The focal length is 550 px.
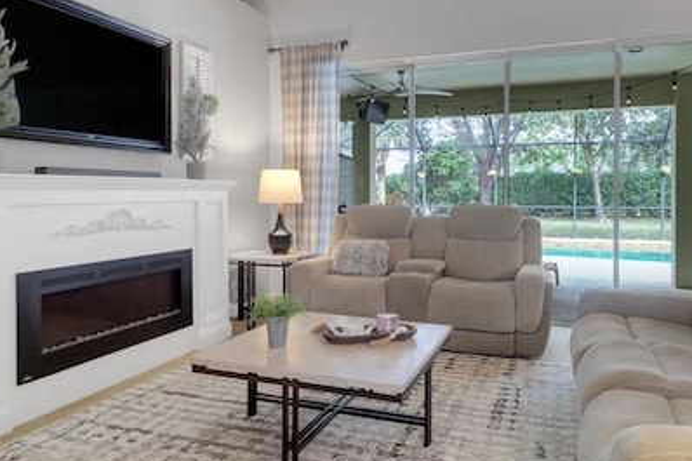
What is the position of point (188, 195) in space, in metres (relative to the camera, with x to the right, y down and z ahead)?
(-1.09, -0.24, 3.86)

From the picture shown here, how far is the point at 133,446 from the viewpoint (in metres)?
2.46

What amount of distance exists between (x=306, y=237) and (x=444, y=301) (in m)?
1.87

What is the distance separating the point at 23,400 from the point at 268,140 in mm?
3357

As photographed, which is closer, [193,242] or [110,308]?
[110,308]

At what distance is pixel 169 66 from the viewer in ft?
13.5

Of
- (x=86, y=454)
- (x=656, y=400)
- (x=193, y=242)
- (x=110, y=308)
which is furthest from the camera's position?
(x=193, y=242)

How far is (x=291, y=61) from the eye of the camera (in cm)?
530

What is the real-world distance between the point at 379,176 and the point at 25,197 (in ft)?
11.2

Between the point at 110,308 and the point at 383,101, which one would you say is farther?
the point at 383,101

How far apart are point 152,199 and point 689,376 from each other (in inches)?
119

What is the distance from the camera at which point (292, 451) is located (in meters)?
2.19

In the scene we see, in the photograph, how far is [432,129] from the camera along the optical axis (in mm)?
5287

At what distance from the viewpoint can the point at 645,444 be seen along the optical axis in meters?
1.11

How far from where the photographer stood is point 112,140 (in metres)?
3.59

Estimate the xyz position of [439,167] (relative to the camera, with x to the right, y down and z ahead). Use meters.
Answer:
(0.90, -0.61, 5.27)

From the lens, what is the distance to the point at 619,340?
2.36 m

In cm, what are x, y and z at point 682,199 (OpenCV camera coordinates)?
(303, -28, 486)

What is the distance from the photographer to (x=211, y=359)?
7.65 ft

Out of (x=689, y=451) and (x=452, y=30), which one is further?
(x=452, y=30)

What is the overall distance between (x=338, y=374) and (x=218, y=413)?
39.4 inches

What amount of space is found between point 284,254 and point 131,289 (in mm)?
1590

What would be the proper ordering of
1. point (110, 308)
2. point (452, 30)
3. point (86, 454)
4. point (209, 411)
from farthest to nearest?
1. point (452, 30)
2. point (110, 308)
3. point (209, 411)
4. point (86, 454)
